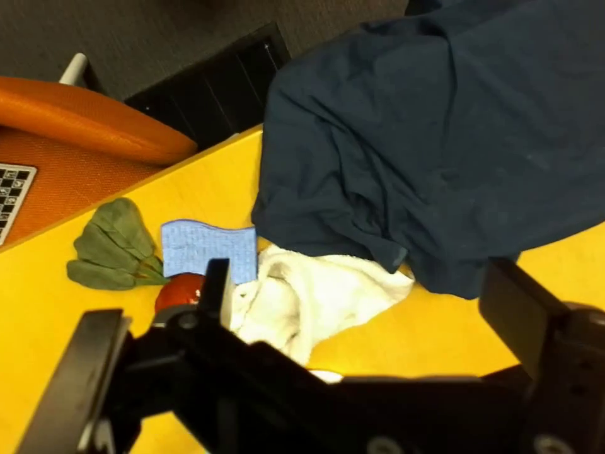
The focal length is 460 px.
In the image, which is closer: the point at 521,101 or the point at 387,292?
the point at 521,101

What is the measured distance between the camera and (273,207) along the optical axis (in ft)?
1.67

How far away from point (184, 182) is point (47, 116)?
0.24 meters

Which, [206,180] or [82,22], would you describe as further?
[82,22]

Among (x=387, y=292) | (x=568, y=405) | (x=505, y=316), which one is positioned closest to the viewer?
(x=568, y=405)

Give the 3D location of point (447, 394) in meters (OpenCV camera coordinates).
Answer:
(0.028, 0.033, 0.093)

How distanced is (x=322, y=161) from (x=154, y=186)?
19.2 centimetres

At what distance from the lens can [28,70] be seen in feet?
3.76

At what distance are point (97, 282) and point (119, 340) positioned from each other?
466 millimetres

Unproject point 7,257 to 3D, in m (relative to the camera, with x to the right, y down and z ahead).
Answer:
(-0.359, 0.037, 0.545)

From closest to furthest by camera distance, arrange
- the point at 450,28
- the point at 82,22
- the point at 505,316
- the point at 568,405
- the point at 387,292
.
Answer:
the point at 568,405 → the point at 505,316 → the point at 450,28 → the point at 387,292 → the point at 82,22

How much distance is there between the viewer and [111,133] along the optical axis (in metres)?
0.60

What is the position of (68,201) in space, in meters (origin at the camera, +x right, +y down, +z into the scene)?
(-0.434, -0.048, 0.836)

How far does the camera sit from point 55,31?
110.9 centimetres

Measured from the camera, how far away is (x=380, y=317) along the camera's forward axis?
61.1cm

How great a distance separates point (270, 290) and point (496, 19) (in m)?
0.36

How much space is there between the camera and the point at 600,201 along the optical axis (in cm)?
51.0

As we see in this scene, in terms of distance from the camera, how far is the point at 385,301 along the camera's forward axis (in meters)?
0.58

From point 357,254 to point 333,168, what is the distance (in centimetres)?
11.0

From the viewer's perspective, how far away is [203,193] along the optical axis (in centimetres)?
52.2

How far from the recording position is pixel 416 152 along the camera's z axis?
19.91 inches

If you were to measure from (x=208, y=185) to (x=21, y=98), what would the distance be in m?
0.31

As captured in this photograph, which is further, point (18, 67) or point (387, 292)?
point (18, 67)
